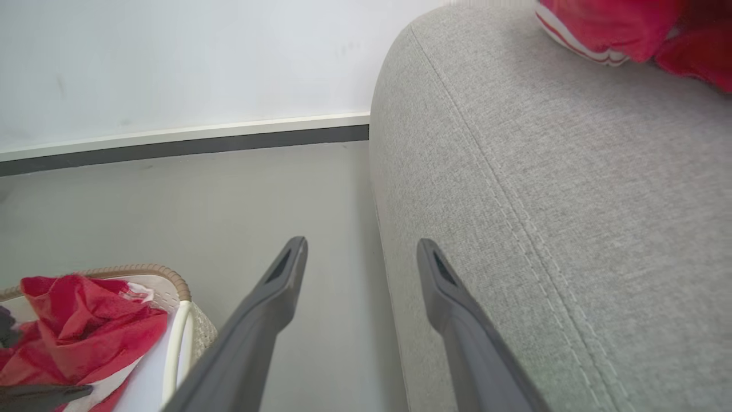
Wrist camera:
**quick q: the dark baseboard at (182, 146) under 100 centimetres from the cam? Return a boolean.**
True

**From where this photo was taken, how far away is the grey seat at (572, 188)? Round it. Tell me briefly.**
About 12 centimetres.

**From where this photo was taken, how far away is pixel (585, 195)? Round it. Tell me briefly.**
12 centimetres.

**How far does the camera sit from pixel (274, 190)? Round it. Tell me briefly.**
I'd say 58 centimetres.

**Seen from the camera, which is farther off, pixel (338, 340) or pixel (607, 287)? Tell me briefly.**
Pixel (338, 340) is further.

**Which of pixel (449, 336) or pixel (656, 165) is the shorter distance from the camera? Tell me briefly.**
Pixel (449, 336) is nearer the lens.

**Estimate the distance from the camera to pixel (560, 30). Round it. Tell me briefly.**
Depth: 16 centimetres.

